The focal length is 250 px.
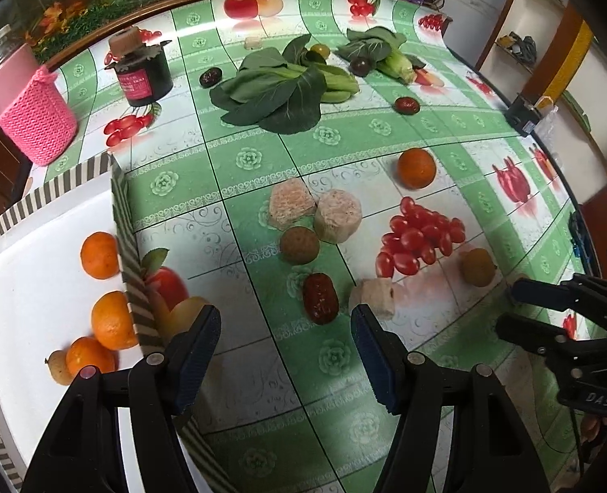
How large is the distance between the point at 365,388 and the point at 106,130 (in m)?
0.323

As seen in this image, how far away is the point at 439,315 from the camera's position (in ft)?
0.491

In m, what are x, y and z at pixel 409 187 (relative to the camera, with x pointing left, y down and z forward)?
(-0.086, -0.047, 0.184)

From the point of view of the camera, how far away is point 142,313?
0.108 metres

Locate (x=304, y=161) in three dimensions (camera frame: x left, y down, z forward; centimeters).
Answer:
(-0.1, -6.4, 18.1)

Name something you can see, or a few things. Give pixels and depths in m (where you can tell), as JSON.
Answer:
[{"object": "small brown fruit", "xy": [58, 367]}, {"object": "black jar", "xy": [146, 73], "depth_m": 0.163}, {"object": "yellow-brown fruit", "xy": [477, 267], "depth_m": 0.145}, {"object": "red date", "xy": [320, 297], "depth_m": 0.132}, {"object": "striped-rim white tray", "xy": [119, 204], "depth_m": 0.123}, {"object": "brown round fruit", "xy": [299, 245], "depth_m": 0.139}]

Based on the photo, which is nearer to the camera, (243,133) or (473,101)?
(243,133)

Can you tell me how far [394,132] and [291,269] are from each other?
164 millimetres

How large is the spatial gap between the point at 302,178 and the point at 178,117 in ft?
0.451

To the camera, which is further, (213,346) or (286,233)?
(286,233)

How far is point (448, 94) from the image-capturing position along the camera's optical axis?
26.7 centimetres

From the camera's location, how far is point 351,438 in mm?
116

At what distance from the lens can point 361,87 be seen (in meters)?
0.234

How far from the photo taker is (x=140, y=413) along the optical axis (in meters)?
0.045

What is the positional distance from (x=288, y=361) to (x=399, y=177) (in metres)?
0.158

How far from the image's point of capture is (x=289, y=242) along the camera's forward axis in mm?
139

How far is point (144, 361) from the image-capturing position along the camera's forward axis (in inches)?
2.59

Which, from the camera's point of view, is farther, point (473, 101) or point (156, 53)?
point (473, 101)
